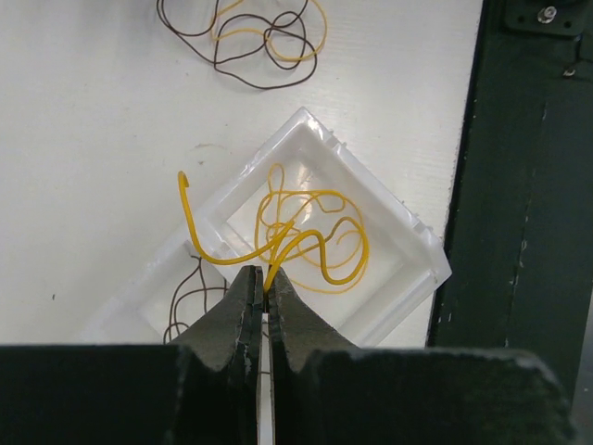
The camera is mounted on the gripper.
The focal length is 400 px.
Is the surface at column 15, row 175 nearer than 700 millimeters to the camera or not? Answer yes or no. Yes
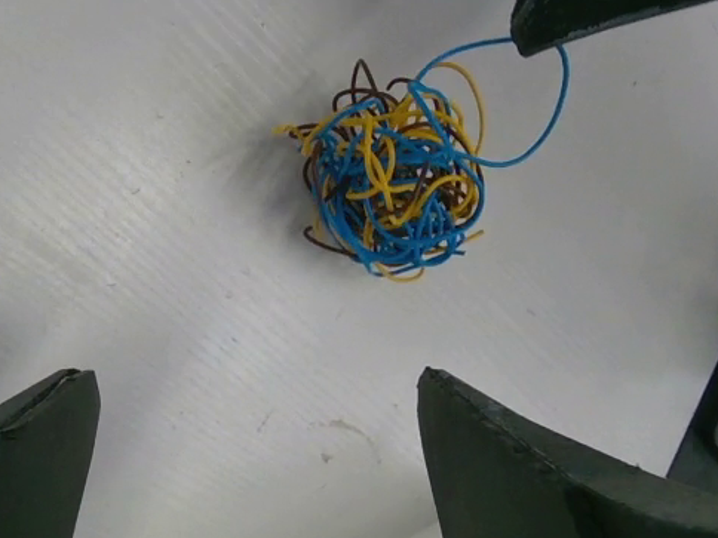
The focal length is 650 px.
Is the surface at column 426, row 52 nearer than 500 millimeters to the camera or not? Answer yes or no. Yes
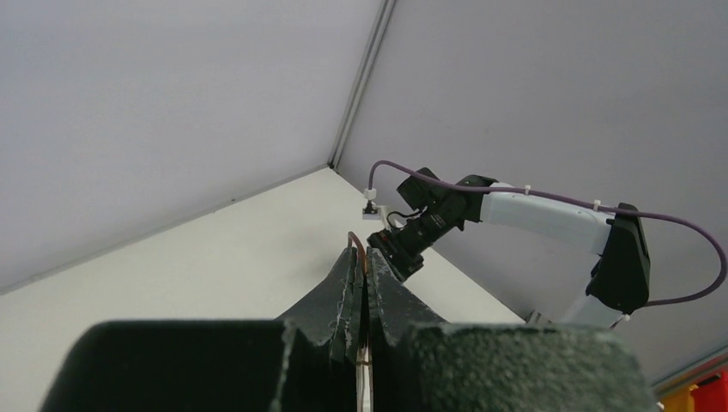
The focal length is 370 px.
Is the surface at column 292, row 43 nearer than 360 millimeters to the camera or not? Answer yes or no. No
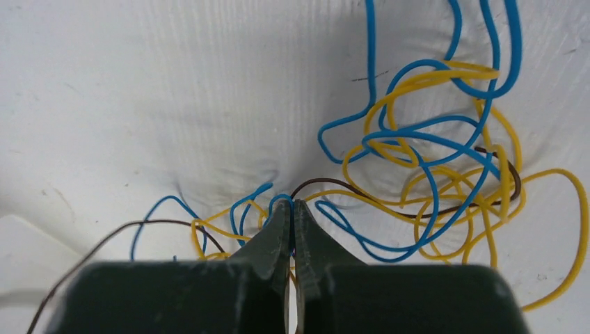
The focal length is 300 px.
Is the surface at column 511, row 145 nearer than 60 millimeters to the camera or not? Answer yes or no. No
